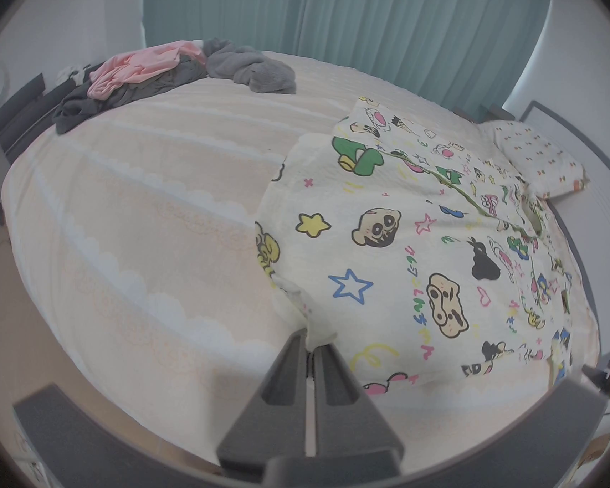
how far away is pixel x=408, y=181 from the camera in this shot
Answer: 0.159m.
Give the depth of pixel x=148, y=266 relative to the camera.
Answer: 0.094m.
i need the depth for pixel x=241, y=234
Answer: 0.118m.
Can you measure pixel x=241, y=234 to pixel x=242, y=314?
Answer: 0.051m.
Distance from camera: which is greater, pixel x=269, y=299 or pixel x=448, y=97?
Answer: Pixel x=448, y=97.
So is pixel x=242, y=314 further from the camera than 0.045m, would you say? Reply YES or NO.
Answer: YES.
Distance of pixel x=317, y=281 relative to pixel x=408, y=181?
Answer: 0.135m.
